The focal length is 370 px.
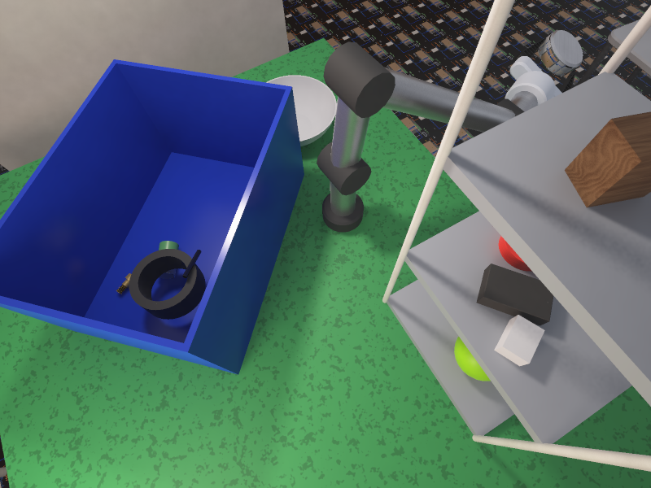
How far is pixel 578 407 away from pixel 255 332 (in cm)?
44.6

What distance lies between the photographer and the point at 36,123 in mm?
976

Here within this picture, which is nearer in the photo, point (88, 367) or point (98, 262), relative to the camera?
point (88, 367)

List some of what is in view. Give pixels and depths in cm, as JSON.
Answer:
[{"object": "block", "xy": [519, 341], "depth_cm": 37.7}, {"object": "can", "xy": [561, 53], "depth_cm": 71.2}]

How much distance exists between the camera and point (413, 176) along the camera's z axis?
739mm

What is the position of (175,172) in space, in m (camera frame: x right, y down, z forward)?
(-0.311, -0.149, 0.759)

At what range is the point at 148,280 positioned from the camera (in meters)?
0.599

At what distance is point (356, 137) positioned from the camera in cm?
48.8

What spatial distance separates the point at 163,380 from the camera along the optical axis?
0.585 meters

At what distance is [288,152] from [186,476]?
511 mm

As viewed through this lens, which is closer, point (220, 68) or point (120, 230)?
point (120, 230)

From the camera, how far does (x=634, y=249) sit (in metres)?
0.240

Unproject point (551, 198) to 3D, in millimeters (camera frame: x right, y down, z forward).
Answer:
(160, -33, 259)

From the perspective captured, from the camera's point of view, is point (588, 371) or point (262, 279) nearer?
point (588, 371)

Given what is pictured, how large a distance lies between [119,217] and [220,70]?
683 mm

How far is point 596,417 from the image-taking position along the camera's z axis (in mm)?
544

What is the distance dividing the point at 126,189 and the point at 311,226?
0.344 m

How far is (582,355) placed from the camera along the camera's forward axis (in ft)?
1.281
